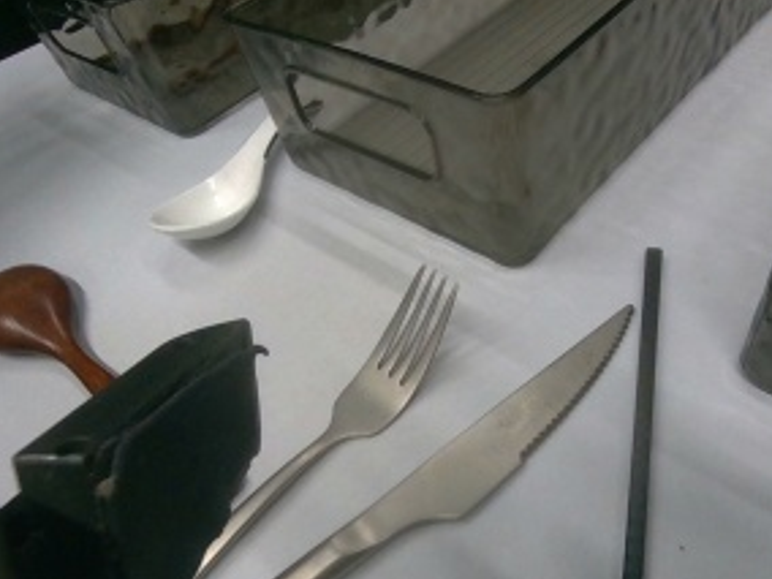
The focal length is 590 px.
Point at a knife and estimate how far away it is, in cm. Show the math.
Position in the image: (468, 468)
Opposite edges: (415, 472), (452, 519)
Size in the image = sqrt((452 - 415)**2 + (519 - 472)**2) = 60 px
Physical size ~ 1.9 cm
Depth = focal length * physical size / size in the image = 590 * 1.9 / 60 = 18.7 cm
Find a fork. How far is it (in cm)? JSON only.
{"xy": [373, 400], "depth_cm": 20.4}
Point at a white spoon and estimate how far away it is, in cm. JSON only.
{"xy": [210, 207], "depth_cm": 27.6}
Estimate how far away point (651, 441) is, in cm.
18.1
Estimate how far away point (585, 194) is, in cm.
24.8
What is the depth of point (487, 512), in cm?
17.5
